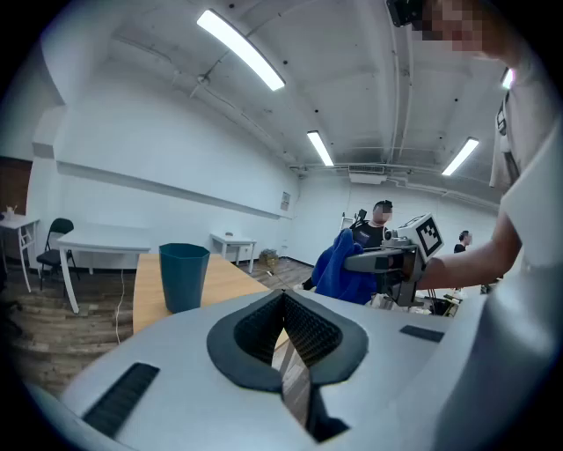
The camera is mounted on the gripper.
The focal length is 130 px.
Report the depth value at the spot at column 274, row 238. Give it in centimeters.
Around 435.2 cm.
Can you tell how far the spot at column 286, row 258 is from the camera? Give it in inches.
Around 192.6 in.
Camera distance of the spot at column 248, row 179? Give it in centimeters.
Around 305.8 cm.
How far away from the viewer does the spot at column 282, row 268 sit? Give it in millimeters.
Around 3741 mm.
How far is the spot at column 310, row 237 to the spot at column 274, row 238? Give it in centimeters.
Around 122.7 cm.
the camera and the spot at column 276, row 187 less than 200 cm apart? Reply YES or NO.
NO.
